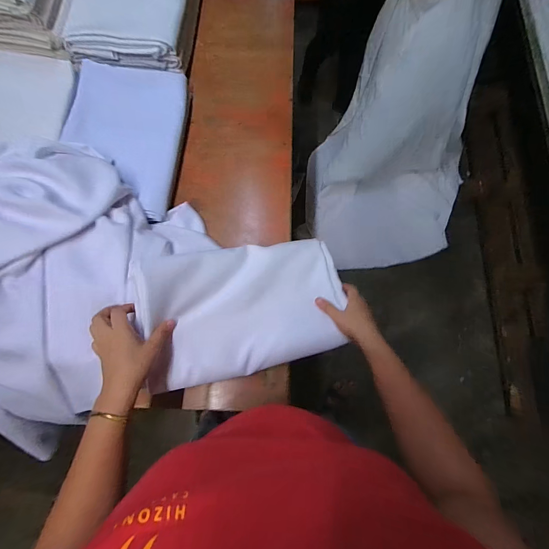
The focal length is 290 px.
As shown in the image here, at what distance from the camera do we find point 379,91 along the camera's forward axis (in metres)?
1.271

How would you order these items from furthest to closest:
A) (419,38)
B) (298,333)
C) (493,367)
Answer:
(493,367) > (419,38) > (298,333)

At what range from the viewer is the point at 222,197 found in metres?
0.666

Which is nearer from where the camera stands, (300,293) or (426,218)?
(300,293)

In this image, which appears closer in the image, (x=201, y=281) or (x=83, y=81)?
(x=201, y=281)

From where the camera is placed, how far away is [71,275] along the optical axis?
18.76 inches

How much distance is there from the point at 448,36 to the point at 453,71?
0.405 feet

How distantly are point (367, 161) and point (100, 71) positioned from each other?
3.771 feet

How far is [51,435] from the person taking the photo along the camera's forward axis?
2.062 feet

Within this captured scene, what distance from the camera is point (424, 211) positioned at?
146.8cm

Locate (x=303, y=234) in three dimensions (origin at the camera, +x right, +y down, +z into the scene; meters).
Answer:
(0.150, -0.206, 1.490)

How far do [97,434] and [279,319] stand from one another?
309mm

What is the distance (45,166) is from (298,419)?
579 millimetres

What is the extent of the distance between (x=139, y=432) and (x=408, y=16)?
1.573 metres

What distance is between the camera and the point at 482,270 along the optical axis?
143.7 cm

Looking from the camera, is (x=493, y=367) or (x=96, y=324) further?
(x=493, y=367)

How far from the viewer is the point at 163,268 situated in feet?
1.509

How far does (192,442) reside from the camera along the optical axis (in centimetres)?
29.9

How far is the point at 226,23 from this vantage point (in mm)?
810

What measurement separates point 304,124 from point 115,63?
127.8cm

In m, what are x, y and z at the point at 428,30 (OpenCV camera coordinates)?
(0.595, -0.944, 1.122)

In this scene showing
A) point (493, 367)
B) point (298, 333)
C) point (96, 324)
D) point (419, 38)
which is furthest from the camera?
point (493, 367)

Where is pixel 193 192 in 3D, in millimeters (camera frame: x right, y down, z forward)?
(-183, -186, 659)
